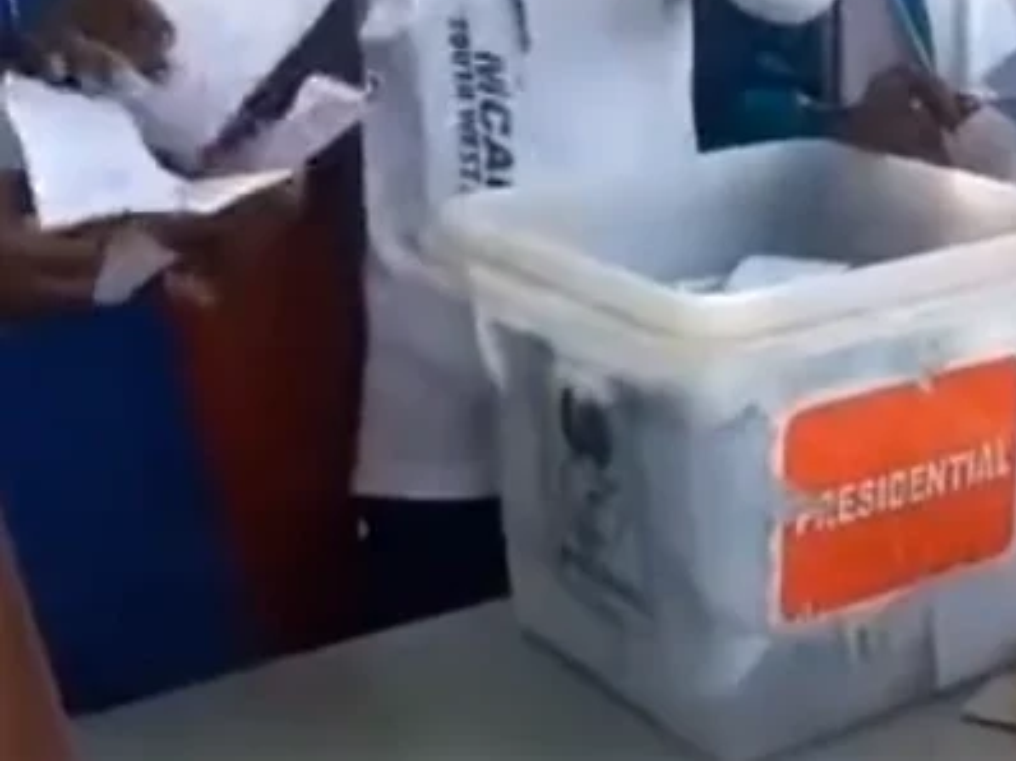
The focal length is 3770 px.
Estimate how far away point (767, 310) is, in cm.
365.5
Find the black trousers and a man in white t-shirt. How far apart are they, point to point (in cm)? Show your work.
Black trousers: at (430, 557), depth ≈ 386.7 cm
Man in white t-shirt: at (519, 31), depth ≈ 376.0 cm
Gap in the image plane ≈ 54.6 cm
Depth gap = 386.7 − 376.0 = 10.7 cm
Straight-line distance = √(gap in the image plane² + depth gap²) = √(54.6² + 10.7²) = 55.6 cm
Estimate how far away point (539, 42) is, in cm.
377.0
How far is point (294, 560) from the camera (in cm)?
374.8
